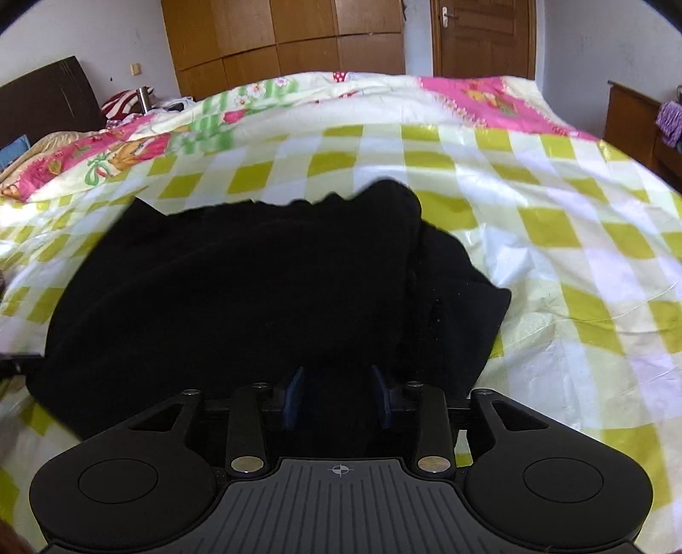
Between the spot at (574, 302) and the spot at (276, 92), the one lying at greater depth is the spot at (276, 92).
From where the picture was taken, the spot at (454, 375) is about 13.6 cm away.
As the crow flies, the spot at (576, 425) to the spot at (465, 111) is 47.4 cm.
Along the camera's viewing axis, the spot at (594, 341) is 15.6 cm out.
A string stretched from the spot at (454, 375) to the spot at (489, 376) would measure 2.8 cm.
